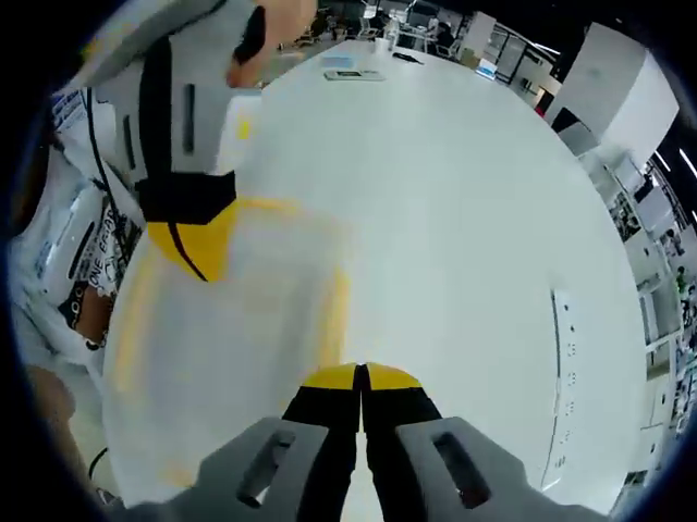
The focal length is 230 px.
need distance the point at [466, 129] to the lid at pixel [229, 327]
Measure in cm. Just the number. 54.2
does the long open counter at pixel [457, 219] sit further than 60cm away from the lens No.
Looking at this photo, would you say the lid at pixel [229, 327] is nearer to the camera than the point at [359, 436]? No.
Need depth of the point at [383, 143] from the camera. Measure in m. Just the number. 0.319
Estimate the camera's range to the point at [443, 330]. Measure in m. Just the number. 0.199
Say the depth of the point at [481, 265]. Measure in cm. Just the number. 23.8
